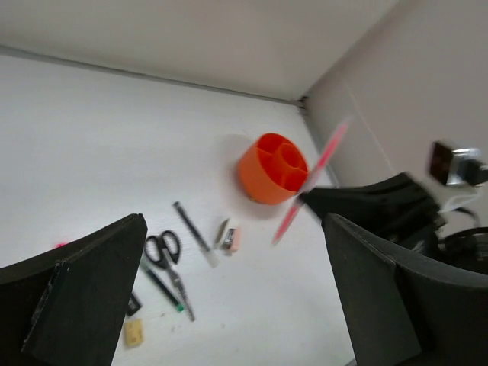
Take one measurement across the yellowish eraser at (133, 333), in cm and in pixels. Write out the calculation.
Physical size ~ 3.5 cm
Edges: (132, 320), (135, 346)
Apparent size = sqrt((135 - 132)**2 + (346 - 320)**2) = 26 px
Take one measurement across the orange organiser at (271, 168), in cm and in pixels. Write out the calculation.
Physical size ~ 14.8 cm
Edges: (248, 194), (296, 147)
Apparent size = sqrt((296 - 248)**2 + (194 - 147)**2) = 67 px
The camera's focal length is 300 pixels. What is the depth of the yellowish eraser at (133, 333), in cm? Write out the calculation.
Depth = focal length * physical size / apparent size = 300 * 3.5 / 26 = 40.4 cm
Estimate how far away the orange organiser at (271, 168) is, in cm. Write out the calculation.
Depth = focal length * physical size / apparent size = 300 * 14.8 / 67 = 66.3 cm
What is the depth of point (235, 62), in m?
0.738
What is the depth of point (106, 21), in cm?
53.9
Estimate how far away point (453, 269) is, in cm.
7.9
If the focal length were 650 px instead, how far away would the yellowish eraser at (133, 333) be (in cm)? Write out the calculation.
Depth = focal length * physical size / apparent size = 650 * 3.5 / 26 = 87.5 cm
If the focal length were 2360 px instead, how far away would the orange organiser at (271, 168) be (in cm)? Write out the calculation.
Depth = focal length * physical size / apparent size = 2360 * 14.8 / 67 = 521.3 cm
